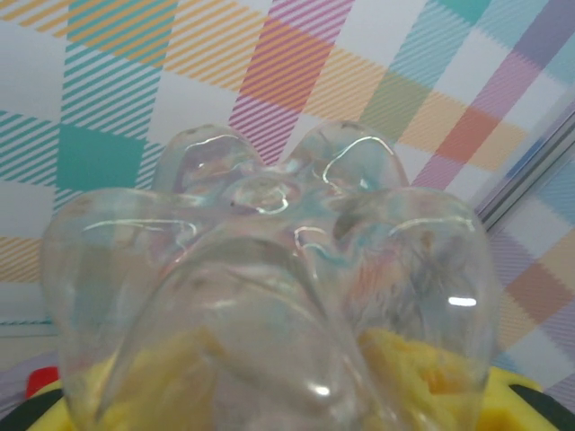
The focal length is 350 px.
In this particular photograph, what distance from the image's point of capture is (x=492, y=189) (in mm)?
714

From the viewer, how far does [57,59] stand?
1.097 ft

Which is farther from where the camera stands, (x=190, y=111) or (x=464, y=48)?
(x=464, y=48)

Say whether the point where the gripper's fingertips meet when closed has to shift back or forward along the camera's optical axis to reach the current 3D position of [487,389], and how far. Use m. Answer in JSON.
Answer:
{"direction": "back", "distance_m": 0.032}

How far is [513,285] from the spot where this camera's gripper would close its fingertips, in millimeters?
780

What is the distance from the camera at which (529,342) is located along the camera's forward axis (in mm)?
673

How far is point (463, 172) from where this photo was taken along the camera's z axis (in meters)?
0.645

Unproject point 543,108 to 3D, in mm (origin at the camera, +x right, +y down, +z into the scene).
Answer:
(444, -185, 594)

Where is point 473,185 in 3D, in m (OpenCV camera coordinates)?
(0.370, -0.061, 0.681)

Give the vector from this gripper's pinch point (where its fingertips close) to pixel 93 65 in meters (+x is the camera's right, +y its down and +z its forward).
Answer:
(-0.188, -0.186, 0.254)

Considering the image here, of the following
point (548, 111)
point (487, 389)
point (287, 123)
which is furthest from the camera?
point (548, 111)

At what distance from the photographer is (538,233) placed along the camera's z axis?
68.1 cm

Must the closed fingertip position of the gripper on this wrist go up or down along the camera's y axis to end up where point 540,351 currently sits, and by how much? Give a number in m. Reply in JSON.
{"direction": "down", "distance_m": 0.218}

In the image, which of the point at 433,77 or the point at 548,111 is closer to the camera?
the point at 433,77

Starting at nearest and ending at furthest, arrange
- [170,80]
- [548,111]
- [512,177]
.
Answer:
[170,80], [548,111], [512,177]

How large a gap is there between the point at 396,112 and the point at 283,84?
7.15 inches

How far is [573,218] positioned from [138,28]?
0.754 meters

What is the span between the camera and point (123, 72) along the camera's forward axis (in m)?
0.359

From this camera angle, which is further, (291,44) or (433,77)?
(433,77)

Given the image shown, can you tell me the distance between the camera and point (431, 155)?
1.927 feet

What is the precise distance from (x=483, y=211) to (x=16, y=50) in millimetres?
804

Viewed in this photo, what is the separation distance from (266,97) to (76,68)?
0.201 meters

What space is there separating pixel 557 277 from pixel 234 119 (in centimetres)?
65.0

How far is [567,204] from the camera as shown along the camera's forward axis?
644 mm

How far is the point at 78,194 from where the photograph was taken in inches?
17.02

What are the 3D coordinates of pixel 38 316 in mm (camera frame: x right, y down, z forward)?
(-381, 156, 544)

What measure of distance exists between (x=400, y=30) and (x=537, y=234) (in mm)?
513
